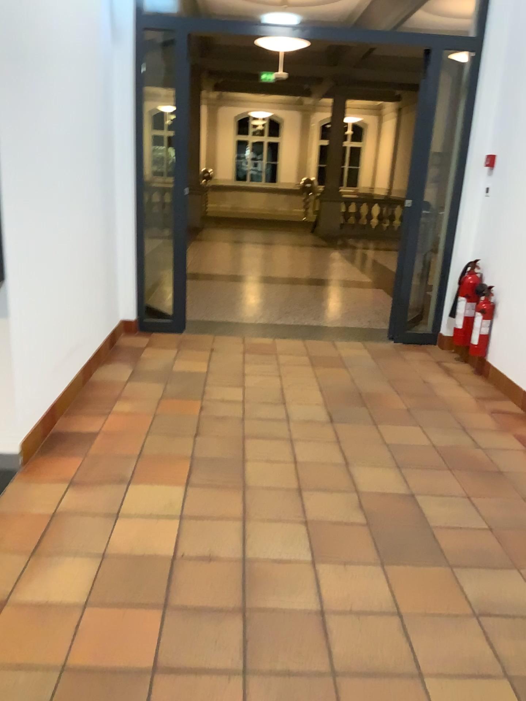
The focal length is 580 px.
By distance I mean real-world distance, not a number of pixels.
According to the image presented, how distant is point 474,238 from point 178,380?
2.52 meters

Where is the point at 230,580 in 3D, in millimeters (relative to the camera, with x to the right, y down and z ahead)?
(-109, 813, 1996)

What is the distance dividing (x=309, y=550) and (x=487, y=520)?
80 cm

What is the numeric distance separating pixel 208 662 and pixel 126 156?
3.75m

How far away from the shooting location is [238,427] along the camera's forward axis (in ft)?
10.4

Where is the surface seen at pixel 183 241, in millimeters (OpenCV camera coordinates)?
(-645, -838, 4801)

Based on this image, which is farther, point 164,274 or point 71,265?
point 164,274

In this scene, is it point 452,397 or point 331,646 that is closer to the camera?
point 331,646

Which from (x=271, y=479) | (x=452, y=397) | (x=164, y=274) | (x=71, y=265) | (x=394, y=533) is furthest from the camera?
(x=164, y=274)

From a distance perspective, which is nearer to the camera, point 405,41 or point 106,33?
point 106,33

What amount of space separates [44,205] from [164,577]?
1788 mm

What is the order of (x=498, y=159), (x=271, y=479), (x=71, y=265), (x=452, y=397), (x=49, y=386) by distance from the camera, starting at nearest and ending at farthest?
(x=271, y=479) < (x=49, y=386) < (x=71, y=265) < (x=452, y=397) < (x=498, y=159)

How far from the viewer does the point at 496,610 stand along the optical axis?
6.34 ft

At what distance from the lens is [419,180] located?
15.2 ft

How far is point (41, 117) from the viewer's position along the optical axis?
2.70 m

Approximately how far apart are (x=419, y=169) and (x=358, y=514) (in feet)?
10.3

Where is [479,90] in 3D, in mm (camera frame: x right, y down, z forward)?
(1634, -1898, 4387)

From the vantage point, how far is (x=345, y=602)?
1927 mm

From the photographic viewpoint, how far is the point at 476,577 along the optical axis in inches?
82.0

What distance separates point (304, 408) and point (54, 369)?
143 cm

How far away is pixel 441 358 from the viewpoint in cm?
459

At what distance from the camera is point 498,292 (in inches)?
163

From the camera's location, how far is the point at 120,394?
3.53m
